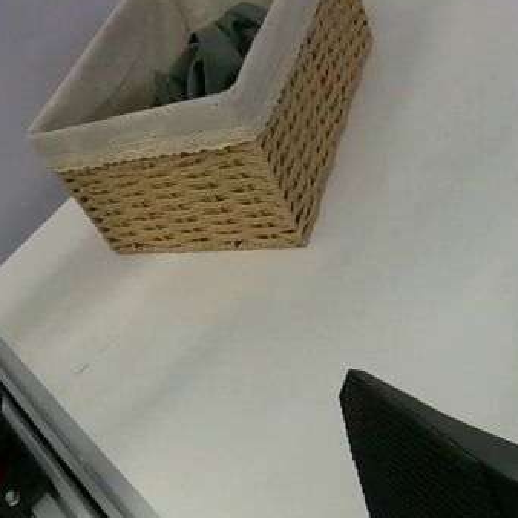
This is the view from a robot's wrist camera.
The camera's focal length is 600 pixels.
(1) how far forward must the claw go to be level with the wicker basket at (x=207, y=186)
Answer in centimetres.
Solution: About 37.6 cm
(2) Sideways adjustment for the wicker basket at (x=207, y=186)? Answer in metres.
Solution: 0.035 m to the right
